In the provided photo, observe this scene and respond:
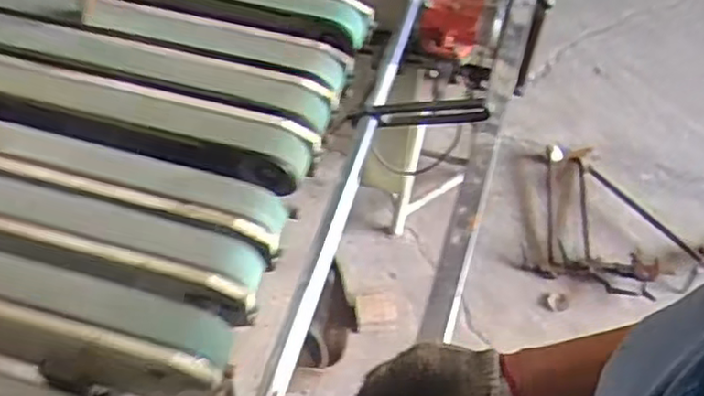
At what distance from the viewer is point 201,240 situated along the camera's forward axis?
684mm

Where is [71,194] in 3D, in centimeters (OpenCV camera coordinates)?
(-28.7, -0.4, 71.5)

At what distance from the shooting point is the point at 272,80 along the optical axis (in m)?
0.812

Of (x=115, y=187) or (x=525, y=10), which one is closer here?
(x=115, y=187)

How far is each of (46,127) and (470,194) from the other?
470 millimetres

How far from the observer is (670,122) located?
6.205 feet

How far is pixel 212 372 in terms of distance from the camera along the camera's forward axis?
2.042 feet

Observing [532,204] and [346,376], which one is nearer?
[346,376]

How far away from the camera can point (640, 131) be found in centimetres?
188.7

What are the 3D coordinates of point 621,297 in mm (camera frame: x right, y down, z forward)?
(607, 226, 1604)

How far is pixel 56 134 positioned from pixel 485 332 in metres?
1.091

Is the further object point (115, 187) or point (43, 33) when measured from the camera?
point (43, 33)

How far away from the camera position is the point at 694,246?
1.629m

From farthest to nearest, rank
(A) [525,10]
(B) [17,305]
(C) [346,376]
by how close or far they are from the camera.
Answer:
1. (C) [346,376]
2. (A) [525,10]
3. (B) [17,305]

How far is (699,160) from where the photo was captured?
1825mm

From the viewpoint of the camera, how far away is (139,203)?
71.3 centimetres

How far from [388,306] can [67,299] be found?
985 mm

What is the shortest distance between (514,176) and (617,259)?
0.318 meters

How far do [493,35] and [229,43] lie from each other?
1.422 feet

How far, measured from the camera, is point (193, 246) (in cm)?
67.9

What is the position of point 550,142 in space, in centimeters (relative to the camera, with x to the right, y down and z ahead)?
(51.9, -14.6, 186.4)

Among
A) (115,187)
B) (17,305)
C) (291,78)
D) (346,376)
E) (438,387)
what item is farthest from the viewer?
(346,376)

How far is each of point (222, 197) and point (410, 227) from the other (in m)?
1.018
